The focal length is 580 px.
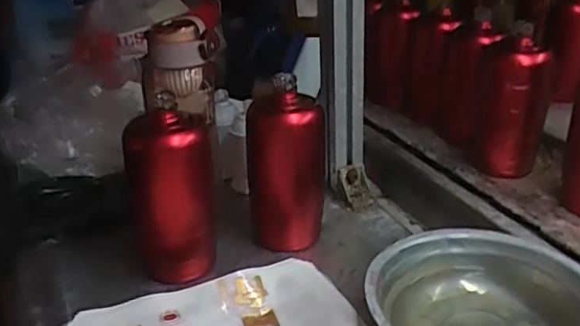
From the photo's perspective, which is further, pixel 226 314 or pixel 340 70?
pixel 340 70

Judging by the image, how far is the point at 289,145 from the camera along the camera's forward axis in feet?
2.033

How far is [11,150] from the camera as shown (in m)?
0.842

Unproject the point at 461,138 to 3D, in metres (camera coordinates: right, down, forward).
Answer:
(0.239, -0.034, 0.811)

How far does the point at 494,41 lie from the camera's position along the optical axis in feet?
2.463

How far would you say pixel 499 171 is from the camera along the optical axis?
742mm

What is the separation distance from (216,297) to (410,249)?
0.190 m

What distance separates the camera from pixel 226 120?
83.0 centimetres

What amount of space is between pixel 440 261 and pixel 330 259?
13.0 cm

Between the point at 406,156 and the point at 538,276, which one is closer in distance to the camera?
the point at 538,276

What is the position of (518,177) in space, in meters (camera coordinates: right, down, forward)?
(0.290, 0.019, 0.737)

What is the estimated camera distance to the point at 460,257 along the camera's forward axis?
56.3cm

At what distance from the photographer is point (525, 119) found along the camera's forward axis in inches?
27.81

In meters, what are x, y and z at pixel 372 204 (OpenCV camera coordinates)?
(0.105, 0.053, 0.743)

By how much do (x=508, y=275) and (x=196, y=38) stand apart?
0.404 m

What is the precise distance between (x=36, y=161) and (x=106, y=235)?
0.202 meters

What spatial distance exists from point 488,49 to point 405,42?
0.668ft

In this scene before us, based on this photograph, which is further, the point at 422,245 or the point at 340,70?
the point at 340,70

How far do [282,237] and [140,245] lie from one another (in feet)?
0.570

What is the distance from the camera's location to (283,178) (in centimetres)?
64.5

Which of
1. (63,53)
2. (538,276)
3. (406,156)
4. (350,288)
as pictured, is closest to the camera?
(538,276)

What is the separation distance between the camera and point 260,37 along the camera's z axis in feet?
3.458

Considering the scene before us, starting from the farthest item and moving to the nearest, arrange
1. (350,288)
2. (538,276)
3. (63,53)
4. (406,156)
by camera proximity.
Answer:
(63,53)
(406,156)
(350,288)
(538,276)
